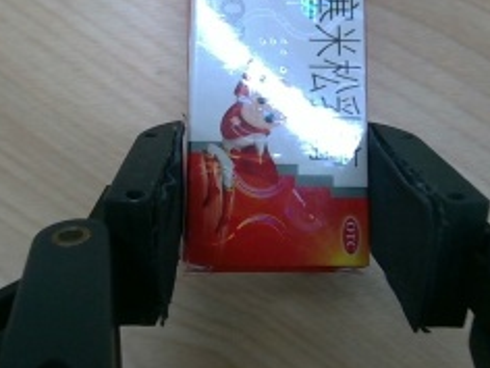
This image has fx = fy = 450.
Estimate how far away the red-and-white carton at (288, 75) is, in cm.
9.3
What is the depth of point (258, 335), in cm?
11.8
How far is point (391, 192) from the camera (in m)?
0.083
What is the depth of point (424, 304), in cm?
7.5
